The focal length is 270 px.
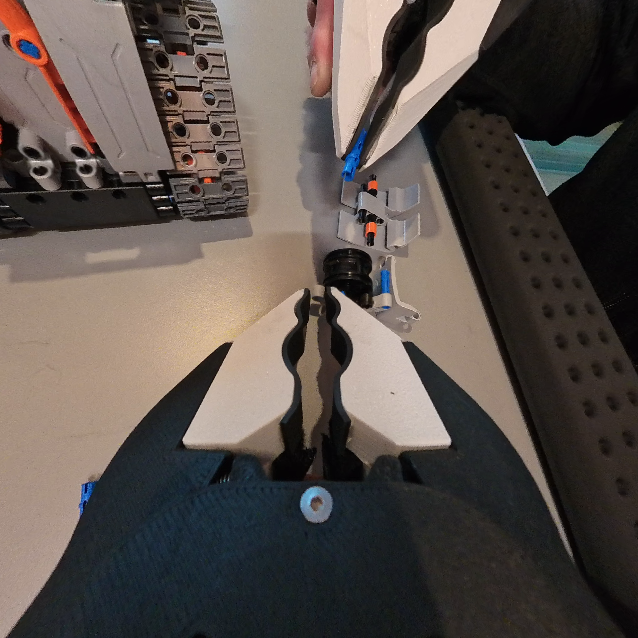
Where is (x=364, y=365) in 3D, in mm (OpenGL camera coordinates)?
(14, -15, -85)

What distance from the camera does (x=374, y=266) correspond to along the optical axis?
7.39 inches

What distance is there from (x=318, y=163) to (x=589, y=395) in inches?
9.73

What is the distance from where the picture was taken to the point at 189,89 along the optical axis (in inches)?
4.80

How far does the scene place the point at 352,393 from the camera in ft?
0.249

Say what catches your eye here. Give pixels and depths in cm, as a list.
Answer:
- small grey connector (317, 297): 15.9 cm
- grey table (103, 345): 13.5 cm
- black wheel hub (348, 272): 14.1 cm
- tracked brick-built vehicle (138, 103): 9.5 cm

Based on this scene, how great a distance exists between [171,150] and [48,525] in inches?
6.71

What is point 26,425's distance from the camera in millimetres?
118

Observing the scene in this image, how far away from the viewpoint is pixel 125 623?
0.037 meters

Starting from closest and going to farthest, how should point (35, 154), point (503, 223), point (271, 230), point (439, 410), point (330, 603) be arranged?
point (330, 603) → point (439, 410) → point (35, 154) → point (271, 230) → point (503, 223)

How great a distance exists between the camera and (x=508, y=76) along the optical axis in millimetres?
232

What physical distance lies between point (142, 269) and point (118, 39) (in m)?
0.098

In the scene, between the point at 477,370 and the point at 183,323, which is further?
the point at 477,370

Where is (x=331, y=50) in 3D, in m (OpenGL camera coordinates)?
(0.006, 0.123, -0.123)

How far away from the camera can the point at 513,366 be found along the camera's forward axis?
191 millimetres

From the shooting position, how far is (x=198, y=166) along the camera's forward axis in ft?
0.436

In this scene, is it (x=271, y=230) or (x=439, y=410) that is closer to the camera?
(x=439, y=410)

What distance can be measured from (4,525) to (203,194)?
0.166 meters
